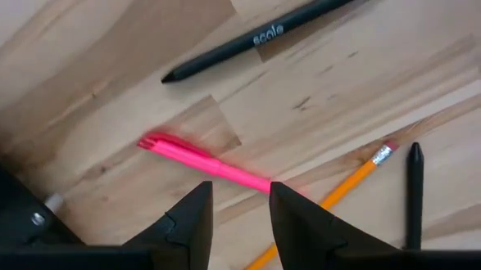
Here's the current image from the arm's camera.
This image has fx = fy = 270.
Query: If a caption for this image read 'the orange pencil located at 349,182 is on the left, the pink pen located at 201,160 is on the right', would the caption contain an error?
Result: yes
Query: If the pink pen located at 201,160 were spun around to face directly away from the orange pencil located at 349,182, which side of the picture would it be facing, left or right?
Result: left
